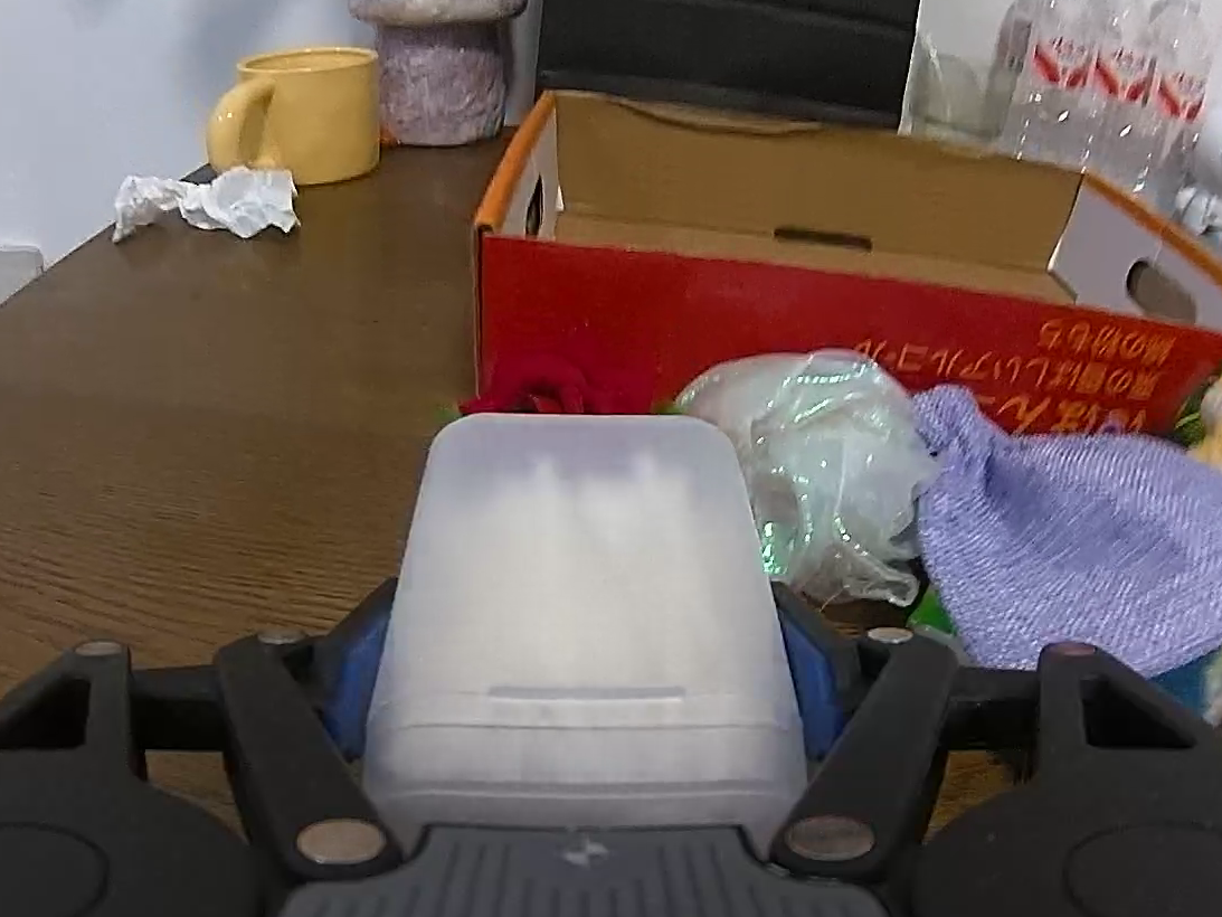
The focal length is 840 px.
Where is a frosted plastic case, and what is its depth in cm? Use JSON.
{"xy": [583, 665], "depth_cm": 10.4}
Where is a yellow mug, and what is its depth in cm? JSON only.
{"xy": [303, 110], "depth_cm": 47.5}
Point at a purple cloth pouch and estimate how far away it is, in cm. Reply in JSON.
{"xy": [1161, 574], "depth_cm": 14.3}
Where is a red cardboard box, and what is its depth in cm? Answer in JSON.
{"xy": [794, 220], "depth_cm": 46.4}
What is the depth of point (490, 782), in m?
0.089
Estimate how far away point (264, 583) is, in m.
0.215
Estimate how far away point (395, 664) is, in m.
0.104
